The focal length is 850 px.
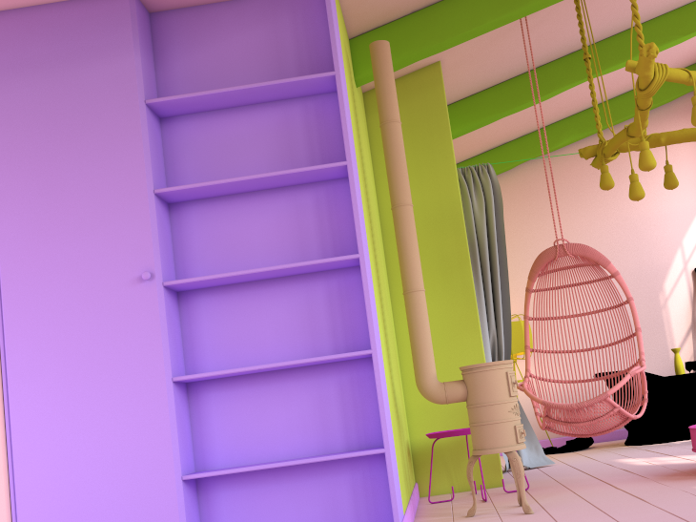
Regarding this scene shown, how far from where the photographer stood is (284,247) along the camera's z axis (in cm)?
441

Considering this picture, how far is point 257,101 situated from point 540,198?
5696 mm

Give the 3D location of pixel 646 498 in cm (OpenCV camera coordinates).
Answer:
(157, 125, 433)

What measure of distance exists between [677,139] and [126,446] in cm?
406

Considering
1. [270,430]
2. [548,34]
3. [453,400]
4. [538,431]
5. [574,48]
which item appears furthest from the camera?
[538,431]

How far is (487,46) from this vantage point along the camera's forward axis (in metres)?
6.64

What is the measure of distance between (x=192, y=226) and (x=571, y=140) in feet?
20.2

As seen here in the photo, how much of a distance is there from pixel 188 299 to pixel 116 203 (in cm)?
59

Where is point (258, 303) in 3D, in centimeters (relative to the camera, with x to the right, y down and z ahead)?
(-46, 22, 437)

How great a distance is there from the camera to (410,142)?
6463mm

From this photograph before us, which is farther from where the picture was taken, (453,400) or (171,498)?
(453,400)

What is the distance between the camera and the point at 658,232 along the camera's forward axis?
9349 mm

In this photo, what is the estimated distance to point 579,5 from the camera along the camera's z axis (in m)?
6.13

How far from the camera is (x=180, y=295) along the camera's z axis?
4.43 metres

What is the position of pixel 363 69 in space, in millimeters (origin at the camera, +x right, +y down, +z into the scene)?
(106, -1250, 5576)

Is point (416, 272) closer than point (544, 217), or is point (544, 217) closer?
point (416, 272)

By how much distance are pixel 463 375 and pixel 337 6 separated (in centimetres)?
222

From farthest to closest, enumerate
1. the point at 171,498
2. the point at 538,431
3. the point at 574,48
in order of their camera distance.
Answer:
the point at 538,431 > the point at 574,48 > the point at 171,498

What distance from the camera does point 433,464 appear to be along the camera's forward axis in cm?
604

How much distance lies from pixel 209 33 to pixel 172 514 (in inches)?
98.6

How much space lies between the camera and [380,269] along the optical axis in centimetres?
546

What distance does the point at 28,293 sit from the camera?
4248 millimetres

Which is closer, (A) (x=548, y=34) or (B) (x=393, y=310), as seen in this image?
(B) (x=393, y=310)
